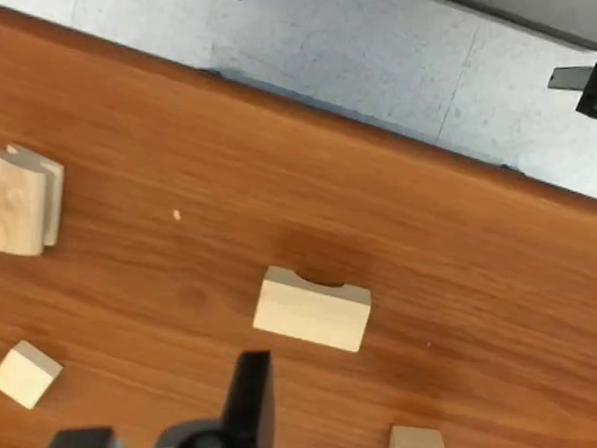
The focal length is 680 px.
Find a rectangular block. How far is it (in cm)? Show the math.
Location: (310, 312)
Edge pixels: (259, 296), (366, 322)
Size in pixels = √((366 − 259)² + (322 − 296)²) = 110 px
Physical size ≈ 6.2 cm
Depth = focal length × physical size / size in pixels = 680 × 6.2 / 110 = 38.3 cm
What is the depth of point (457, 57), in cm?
111.7
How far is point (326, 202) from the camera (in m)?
0.392
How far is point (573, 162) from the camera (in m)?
1.168
